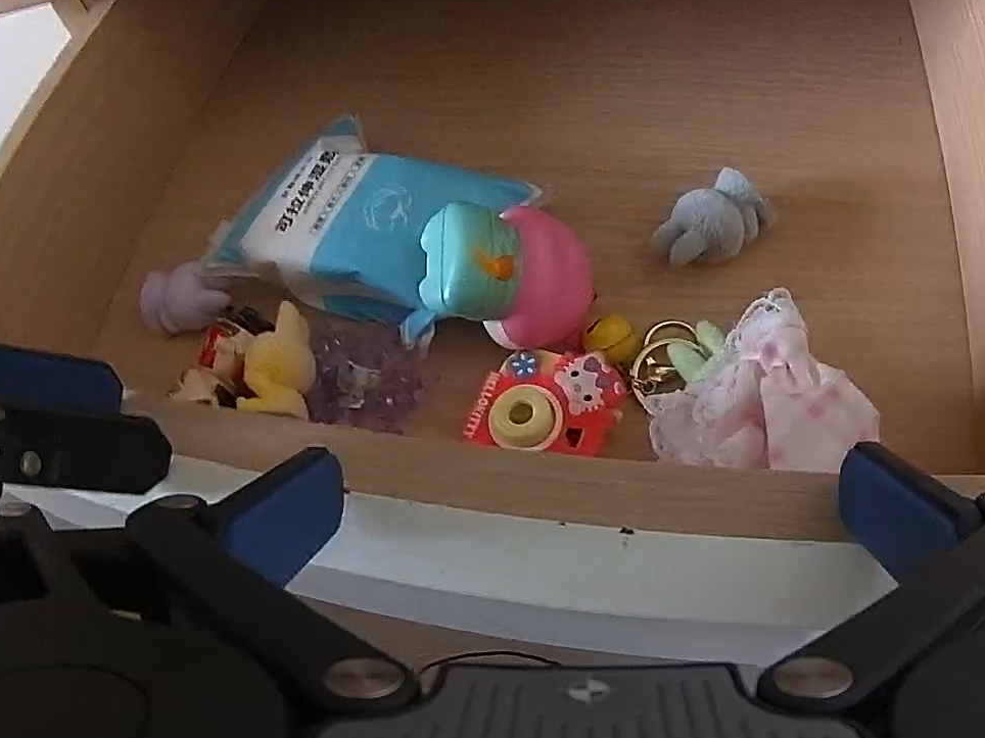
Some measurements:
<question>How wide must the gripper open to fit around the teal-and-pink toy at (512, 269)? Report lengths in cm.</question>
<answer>Around 6.1 cm</answer>
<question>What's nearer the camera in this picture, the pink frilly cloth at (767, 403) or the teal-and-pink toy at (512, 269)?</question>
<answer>The pink frilly cloth</answer>
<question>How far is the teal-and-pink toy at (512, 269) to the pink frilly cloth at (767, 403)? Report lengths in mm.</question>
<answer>Around 104 mm</answer>
